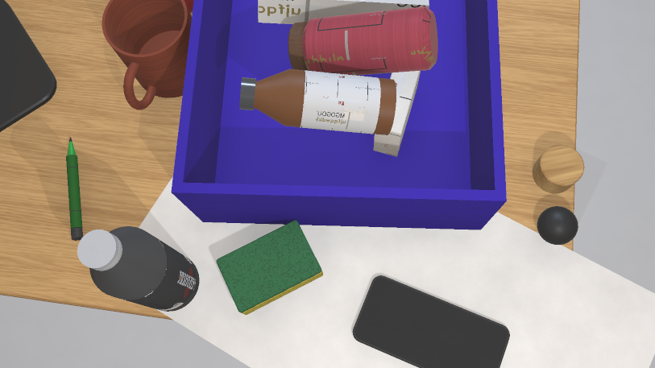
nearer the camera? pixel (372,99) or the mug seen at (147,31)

pixel (372,99)

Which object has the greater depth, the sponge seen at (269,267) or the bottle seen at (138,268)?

the sponge

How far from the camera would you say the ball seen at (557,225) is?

61.6 centimetres

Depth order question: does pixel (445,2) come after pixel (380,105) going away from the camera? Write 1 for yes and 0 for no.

1

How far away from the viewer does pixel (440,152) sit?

68.1 centimetres

